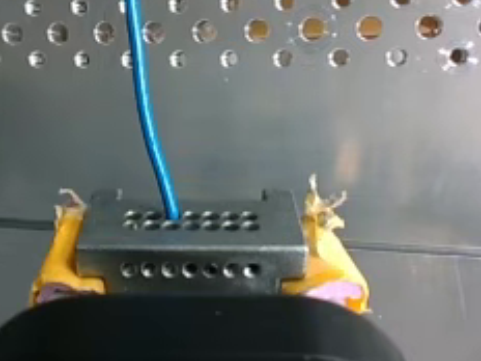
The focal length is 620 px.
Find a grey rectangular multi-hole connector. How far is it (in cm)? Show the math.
Position in the image: (231, 250)
Edges: (79, 242), (303, 242)
Span in pixels = 303 - 79 = 224 px
Actual span ≈ 4.1 cm
Distance from the camera = focal length * actual span / span in pixels = 620 * 4.1 / 224 = 11.3 cm
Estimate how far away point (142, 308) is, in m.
0.085
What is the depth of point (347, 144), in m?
0.231
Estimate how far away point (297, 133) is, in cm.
23.5
